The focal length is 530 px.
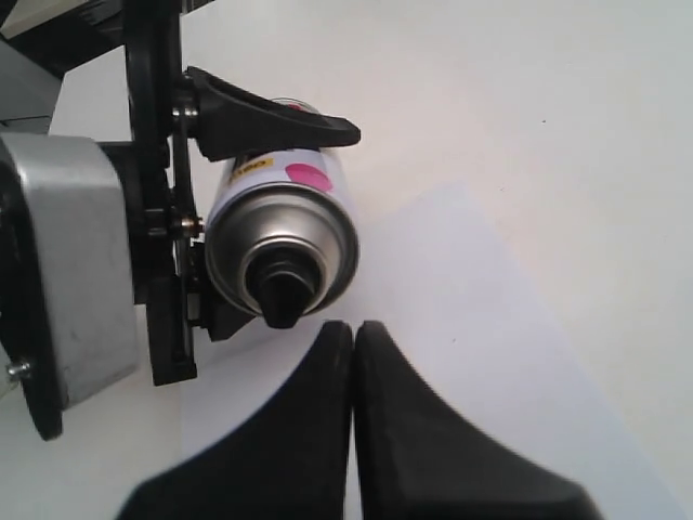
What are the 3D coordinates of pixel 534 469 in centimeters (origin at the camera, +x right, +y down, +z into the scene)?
(2.2, 2.6, 6.2)

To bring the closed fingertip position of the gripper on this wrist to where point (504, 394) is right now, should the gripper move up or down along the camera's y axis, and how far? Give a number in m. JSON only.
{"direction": "down", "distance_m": 0.045}

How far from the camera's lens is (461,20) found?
0.51 metres

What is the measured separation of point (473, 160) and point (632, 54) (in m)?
0.14

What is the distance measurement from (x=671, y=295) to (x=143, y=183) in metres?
0.26

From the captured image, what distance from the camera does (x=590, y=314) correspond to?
284 mm

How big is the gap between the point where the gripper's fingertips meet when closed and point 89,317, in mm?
86

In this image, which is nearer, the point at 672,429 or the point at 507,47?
the point at 672,429

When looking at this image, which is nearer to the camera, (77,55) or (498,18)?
(498,18)

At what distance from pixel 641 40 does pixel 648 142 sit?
0.11 metres

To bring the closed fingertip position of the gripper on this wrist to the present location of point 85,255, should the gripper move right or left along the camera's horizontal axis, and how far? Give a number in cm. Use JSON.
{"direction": "left", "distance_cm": 7.4}

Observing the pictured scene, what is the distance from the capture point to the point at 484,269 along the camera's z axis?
0.32 m

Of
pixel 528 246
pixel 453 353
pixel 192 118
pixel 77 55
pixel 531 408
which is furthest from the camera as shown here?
pixel 77 55

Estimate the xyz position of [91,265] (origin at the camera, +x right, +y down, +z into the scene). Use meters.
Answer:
(-0.072, 0.008, 0.153)

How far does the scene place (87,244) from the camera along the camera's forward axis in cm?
15.0

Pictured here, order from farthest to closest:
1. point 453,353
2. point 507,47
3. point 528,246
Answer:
point 507,47 → point 528,246 → point 453,353

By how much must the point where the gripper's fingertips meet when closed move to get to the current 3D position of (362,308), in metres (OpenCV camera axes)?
(0.009, 0.010, 0.216)

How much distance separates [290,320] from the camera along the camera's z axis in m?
0.19

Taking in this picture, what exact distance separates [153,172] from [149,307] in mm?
67

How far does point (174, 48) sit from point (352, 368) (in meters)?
0.17

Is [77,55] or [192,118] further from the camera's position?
[77,55]

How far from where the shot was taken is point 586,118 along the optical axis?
0.37 metres

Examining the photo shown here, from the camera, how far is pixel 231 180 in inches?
8.69

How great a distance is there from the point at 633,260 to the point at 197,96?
24.2 cm

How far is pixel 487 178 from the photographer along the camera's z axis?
0.37 metres

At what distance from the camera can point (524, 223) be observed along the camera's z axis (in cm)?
33.6

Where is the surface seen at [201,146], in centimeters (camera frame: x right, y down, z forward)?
(-6.0, -3.9, 22.5)
